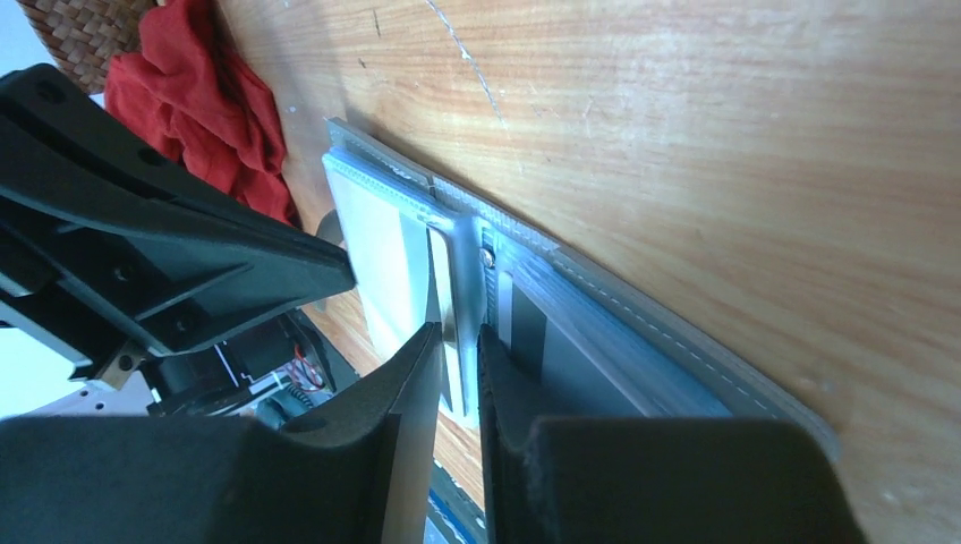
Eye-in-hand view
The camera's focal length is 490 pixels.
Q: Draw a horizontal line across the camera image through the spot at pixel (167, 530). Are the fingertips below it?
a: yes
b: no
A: b: no
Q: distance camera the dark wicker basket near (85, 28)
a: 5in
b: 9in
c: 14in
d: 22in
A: c: 14in
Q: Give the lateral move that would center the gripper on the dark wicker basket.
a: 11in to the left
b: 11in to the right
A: a: 11in to the left
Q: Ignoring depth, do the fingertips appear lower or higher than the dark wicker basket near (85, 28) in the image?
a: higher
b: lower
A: b: lower
